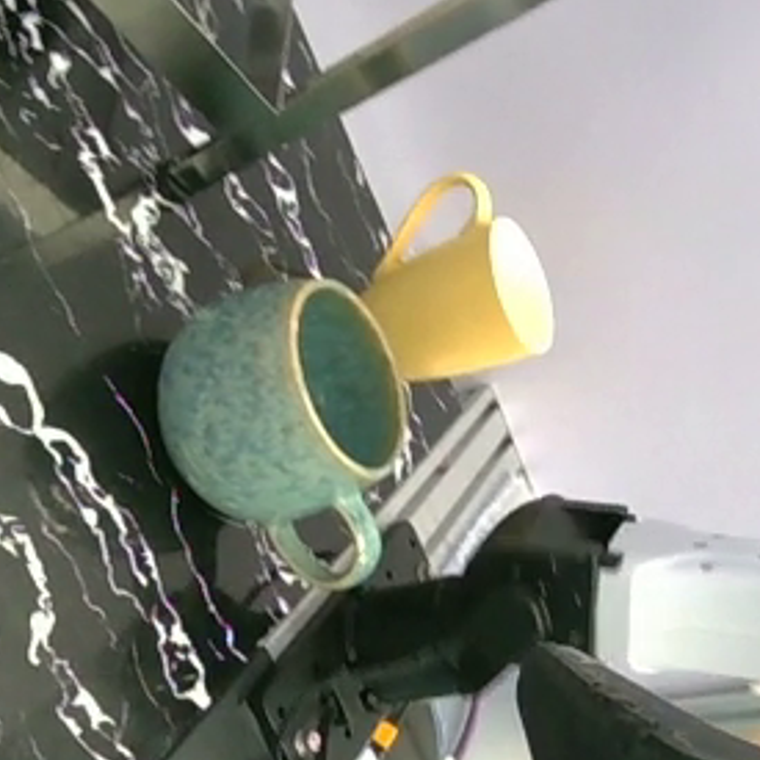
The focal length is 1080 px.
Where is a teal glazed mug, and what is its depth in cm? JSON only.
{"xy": [283, 421], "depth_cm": 45.1}
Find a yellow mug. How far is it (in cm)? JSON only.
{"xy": [462, 305], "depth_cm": 61.5}
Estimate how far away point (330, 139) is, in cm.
70.6
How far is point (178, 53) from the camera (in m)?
0.467
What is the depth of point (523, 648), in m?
0.484
